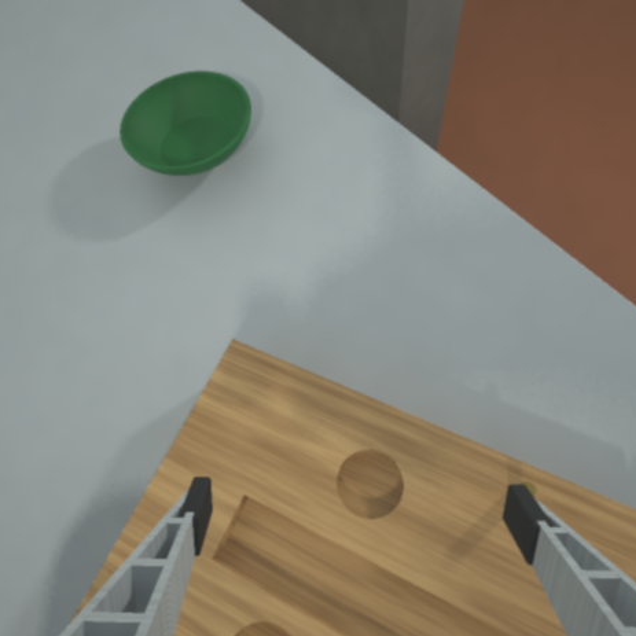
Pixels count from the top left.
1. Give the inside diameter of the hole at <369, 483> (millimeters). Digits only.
30
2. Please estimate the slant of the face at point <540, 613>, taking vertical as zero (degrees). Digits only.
90
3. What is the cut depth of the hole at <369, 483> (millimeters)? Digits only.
9
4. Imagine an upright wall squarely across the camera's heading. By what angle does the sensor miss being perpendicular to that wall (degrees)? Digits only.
26
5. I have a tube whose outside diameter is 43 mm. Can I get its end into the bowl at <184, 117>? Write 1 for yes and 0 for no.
1
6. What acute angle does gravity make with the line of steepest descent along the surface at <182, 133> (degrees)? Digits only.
90
